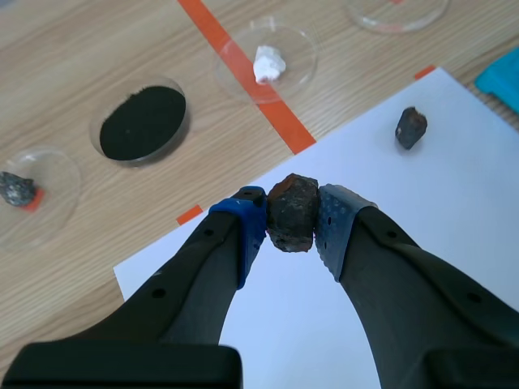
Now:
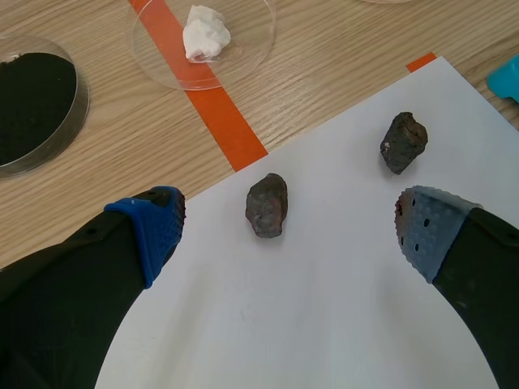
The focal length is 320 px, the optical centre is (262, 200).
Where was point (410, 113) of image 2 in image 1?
[413, 107]
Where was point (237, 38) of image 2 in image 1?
[290, 66]
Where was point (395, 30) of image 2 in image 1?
[405, 51]
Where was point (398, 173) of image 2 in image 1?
[408, 149]
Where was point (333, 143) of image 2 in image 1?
[362, 132]
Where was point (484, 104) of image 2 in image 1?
[473, 99]
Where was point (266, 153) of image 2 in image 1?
[315, 141]
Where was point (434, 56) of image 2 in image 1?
[434, 67]
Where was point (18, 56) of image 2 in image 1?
[141, 88]
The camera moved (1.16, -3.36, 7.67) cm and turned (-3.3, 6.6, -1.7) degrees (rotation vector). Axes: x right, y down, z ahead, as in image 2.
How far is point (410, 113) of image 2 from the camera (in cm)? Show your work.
Same point in image 1: (413, 107)
Lens distortion: small
With the camera's turn undone = (413, 107) rotated by (3.3, -6.6, 1.7) degrees = (375, 95)
Parallax in x = 375 - 410 = -35 px
Pixels from centre = 375 - 262 = 113 px
Depth = (focal length * move right - pixels from centre * move ahead) / parallax = (320 * 1.16 - 113 * 7.67) / (-35) = (371.2 - 866.71) / (-35) = -495.51 / (-35) = 14.2 cm
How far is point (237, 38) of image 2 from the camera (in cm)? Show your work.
Same point in image 1: (290, 66)
Lens distortion: small
With the camera's turn undone = (290, 66) rotated by (3.3, -6.6, 1.7) degrees = (258, 45)
Parallax in x = 258 - 237 = 21 px
Pixels from centre = 258 - 262 = -4 px
Depth = (focal length * move right - pixels from centre * move ahead) / parallax = (320 * 1.16 - (-4) * 7.67) / 21 = (371.2 - (-30.68)) / 21 = 401.88 / 21 = 19.1 cm
